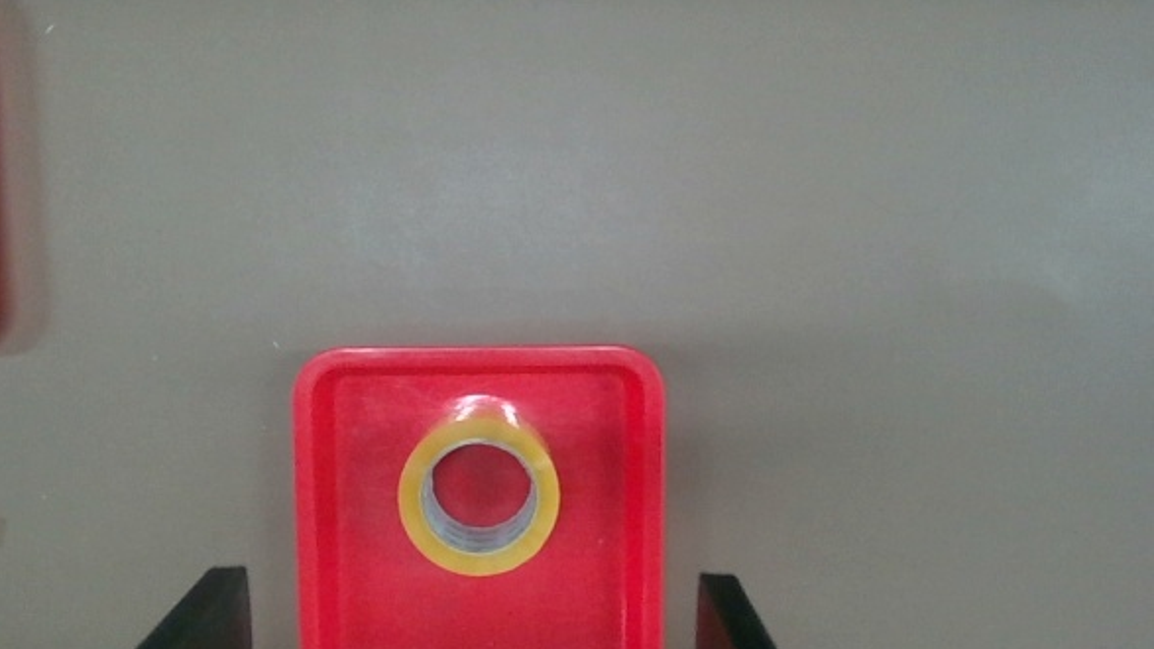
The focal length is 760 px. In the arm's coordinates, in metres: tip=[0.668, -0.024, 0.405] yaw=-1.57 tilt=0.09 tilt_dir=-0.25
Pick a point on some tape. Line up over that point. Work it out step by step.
Tape: pixel (461, 547)
Going straight down, the gripper lands at: (498, 377)
Error right in the image ≈ -0.028 m
Error up in the image ≈ -0.115 m
Image right, in the arm's axes = (cos(yaw), sin(yaw)) = (cos(-1.57), sin(-1.57)) = (0.001, -1.000)
Image up, in the arm's axes = (-sin(yaw), cos(yaw)) = (1.000, 0.001)
Move = error right · image right + error up · image up = -0.028 · (0.001, -1.000) + (-0.115) · (1.000, 0.001) = (-0.115, 0.028) m
Goal = tip + move = (0.668, -0.024) + (-0.115, 0.028) = (0.553, 0.004) m
Length of the move = √((-0.115)² + 0.028²) = 0.118 m
Lined up already (within 0.02 m)? 0.118 ≥ 0.02, so no
